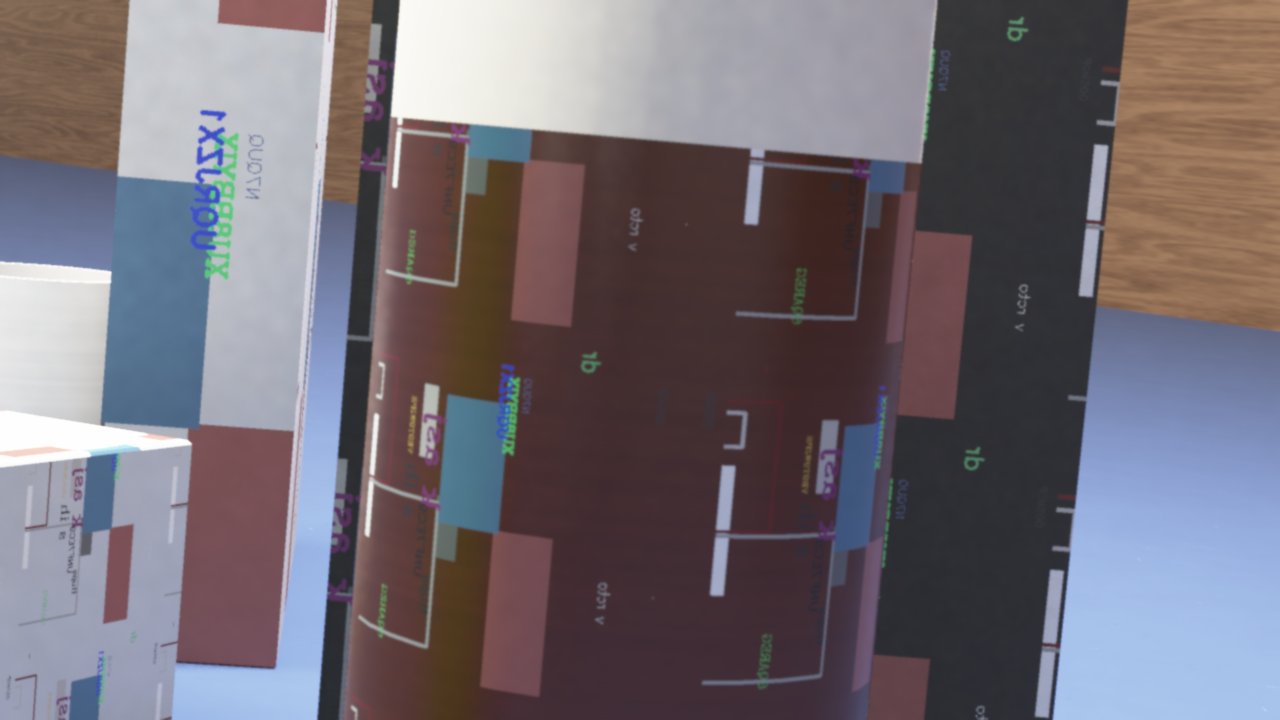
At what distance from the camera does the spot at (774, 388) appear? Answer: ~38.4 cm
Need depth of the spot at (650, 481) from the camera. Answer: ~38.0 cm
Give me the range from the camera to the spot at (193, 591). Answer: ~69.1 cm
Could you estimate how far the spot at (379, 176) is from the camera? Answer: ~52.2 cm
distance the spot at (774, 388) and the spot at (379, 176) Answer: ~16.3 cm
what depth is the spot at (1216, 475) at Answer: ~136.0 cm
Could you estimate how far the spot at (230, 133) is from the camera? Answer: ~68.0 cm
